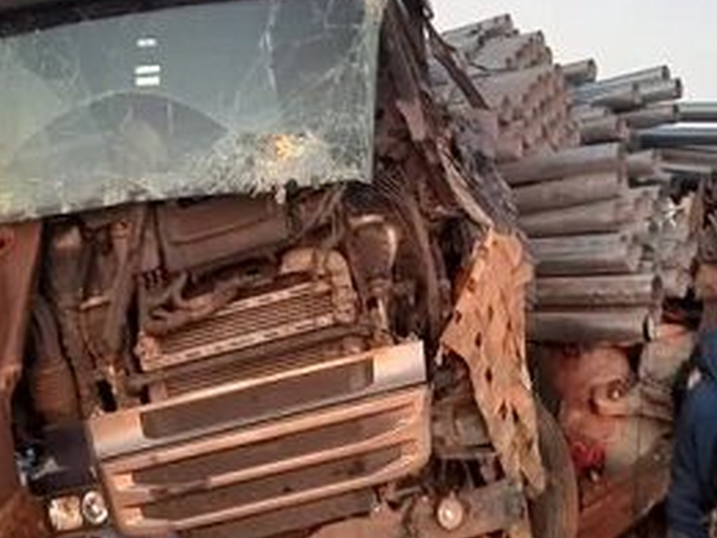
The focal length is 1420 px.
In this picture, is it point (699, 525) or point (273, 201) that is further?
point (699, 525)

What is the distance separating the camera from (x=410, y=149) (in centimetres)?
587

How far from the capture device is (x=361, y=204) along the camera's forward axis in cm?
572

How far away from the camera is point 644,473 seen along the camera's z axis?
8263 millimetres

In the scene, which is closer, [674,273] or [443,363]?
[443,363]

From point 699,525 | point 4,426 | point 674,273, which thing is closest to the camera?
point 4,426

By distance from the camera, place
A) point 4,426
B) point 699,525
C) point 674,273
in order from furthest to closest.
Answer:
point 674,273
point 699,525
point 4,426

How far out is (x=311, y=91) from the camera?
218 inches

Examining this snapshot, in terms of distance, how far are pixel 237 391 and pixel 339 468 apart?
0.52 m

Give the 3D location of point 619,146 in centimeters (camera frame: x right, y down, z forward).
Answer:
(171, -81, 948)

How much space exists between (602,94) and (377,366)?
766 centimetres

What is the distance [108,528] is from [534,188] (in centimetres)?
432

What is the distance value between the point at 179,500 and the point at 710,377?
8.59 feet

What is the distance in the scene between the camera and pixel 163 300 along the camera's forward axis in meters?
5.48

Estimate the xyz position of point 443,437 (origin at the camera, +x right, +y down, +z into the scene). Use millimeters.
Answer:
(343, 686, 5867)

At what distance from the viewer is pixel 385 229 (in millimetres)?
5721

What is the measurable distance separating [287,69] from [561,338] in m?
3.44

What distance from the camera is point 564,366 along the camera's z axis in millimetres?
8585

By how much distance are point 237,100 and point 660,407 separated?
13.4ft

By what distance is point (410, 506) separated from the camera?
5.80 meters

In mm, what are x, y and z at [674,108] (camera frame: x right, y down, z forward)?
(2839, -1455, 13055)

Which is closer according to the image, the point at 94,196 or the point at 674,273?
the point at 94,196

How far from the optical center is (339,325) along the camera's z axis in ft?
18.1
